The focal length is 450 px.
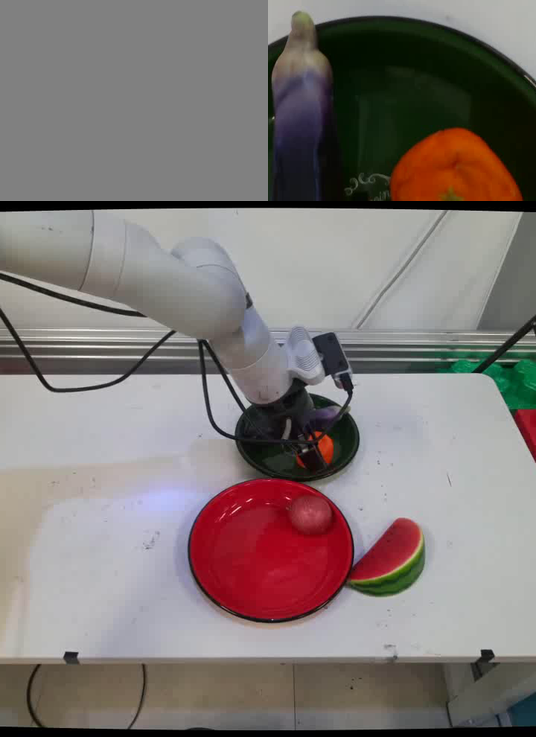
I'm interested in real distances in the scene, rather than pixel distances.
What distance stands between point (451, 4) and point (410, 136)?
81 millimetres

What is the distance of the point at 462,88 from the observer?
0.789 ft

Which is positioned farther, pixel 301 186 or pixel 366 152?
pixel 366 152

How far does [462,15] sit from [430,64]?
4.1 centimetres

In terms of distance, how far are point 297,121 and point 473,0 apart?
0.123 metres

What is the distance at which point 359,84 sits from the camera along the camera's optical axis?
256mm

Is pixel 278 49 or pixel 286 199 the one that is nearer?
pixel 286 199

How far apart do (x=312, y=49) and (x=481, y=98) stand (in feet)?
0.296

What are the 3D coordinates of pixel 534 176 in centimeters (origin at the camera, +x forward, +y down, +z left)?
(22.6, 3.8, -6.6)

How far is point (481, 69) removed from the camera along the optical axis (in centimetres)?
22.7

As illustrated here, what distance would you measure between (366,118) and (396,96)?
2.1 cm

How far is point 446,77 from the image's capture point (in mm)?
243

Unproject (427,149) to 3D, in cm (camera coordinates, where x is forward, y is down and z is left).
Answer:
(20.2, 2.2, -1.2)

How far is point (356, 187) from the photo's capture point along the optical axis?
24.8 cm

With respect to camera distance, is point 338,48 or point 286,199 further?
point 338,48

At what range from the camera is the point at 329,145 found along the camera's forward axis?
22.6cm

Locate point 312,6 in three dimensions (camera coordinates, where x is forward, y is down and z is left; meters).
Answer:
(0.281, -0.058, 0.055)

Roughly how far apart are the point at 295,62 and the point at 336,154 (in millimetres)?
51

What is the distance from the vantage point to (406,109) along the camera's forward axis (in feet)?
0.825

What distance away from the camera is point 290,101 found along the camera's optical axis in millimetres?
224

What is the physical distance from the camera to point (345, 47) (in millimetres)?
245
